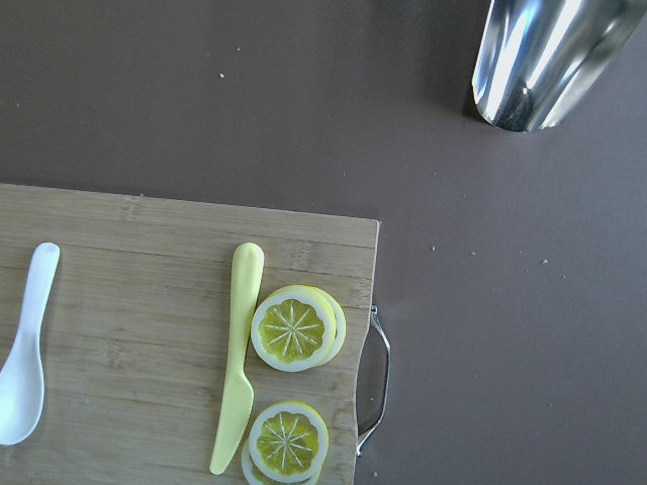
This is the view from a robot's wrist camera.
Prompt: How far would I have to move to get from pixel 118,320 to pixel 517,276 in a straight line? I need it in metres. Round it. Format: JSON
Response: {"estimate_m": 0.30}

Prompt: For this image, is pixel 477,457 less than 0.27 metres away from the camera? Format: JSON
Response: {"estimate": false}

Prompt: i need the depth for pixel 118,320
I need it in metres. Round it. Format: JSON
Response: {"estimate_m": 0.35}

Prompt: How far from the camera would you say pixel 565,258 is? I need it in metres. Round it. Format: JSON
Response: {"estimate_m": 0.34}

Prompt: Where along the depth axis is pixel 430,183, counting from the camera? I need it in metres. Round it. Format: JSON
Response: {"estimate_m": 0.35}

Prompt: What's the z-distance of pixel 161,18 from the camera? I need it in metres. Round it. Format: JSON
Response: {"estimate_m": 0.36}

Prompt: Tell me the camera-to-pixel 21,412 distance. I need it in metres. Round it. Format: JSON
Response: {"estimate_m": 0.35}

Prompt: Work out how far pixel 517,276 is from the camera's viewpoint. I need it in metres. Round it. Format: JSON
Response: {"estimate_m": 0.35}

